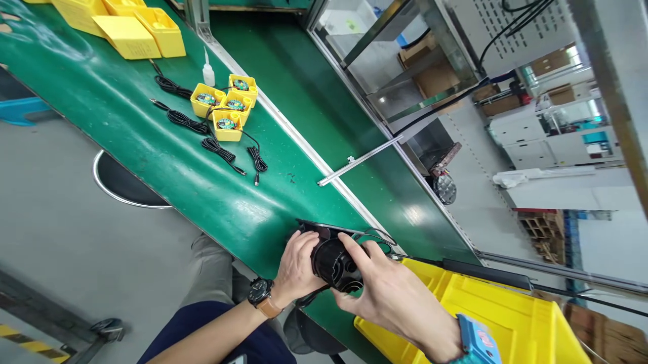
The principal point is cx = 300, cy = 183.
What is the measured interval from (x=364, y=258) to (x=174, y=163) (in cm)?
45.1

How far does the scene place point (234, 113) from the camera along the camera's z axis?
36.7 cm

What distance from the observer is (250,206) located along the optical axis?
0.417 m

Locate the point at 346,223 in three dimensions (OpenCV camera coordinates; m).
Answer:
(0.157, 0.183, 0.546)

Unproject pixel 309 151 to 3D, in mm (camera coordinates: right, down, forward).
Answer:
(27, -142, 524)

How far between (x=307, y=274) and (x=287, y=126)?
50.6 cm

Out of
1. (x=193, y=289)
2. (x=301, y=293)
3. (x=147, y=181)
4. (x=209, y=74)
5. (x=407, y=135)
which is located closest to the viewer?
(x=301, y=293)

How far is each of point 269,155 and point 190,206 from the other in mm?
259

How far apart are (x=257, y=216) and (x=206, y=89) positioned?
0.407m

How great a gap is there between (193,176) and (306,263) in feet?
1.139

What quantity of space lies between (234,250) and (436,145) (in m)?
1.556

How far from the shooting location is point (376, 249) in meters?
0.241

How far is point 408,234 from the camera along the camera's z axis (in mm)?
701

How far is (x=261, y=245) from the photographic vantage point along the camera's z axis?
0.416 m

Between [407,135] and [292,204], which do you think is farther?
[407,135]

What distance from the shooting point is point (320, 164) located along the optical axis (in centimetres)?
53.5

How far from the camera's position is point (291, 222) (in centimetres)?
45.8

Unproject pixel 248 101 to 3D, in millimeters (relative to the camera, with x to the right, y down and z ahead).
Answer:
(-128, -263, 383)

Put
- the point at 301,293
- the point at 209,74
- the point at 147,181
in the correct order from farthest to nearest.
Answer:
the point at 209,74 → the point at 147,181 → the point at 301,293

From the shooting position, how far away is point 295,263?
10.98 inches

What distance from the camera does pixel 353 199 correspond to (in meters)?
0.573

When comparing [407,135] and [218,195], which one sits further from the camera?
[407,135]

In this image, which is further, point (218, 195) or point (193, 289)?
point (193, 289)
